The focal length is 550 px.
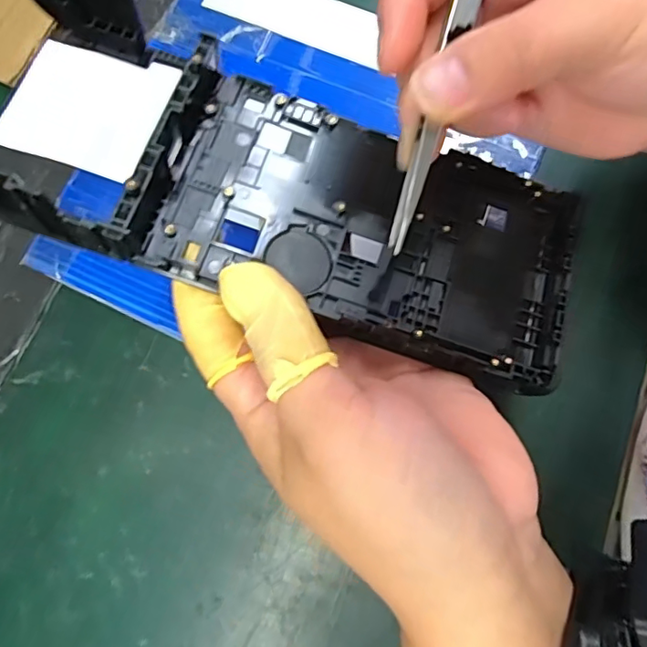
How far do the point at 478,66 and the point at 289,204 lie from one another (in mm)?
75

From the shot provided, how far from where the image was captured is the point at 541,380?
0.586ft

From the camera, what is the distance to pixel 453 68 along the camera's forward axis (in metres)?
0.135

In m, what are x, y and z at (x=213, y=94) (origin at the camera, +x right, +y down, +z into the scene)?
(-0.038, -0.081, 0.184)

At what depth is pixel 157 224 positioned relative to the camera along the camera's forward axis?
17.2 cm

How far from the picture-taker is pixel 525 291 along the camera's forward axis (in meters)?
0.192

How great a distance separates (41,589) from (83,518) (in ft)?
0.100

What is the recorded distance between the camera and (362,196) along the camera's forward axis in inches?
7.30

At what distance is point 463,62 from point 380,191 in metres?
0.059

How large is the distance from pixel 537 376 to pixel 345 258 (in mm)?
72

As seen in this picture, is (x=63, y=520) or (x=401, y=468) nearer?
(x=401, y=468)

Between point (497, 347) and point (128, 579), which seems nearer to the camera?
point (497, 347)

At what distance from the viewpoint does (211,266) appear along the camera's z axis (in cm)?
17.3

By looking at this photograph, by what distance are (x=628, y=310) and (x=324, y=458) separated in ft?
0.589

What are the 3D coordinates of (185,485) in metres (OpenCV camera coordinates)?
(-0.060, 0.068, 0.253)

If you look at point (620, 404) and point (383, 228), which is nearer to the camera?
point (383, 228)

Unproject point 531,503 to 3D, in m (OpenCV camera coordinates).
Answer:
(0.058, 0.049, 0.160)

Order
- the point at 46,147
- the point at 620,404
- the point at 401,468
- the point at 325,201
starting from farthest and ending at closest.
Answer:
the point at 46,147 → the point at 620,404 → the point at 325,201 → the point at 401,468

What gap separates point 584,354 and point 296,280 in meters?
0.150

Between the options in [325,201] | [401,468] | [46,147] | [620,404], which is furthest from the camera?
[46,147]

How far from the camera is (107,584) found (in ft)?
0.806

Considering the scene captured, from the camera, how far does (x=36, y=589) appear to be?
0.813 feet

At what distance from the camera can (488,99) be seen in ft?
0.451
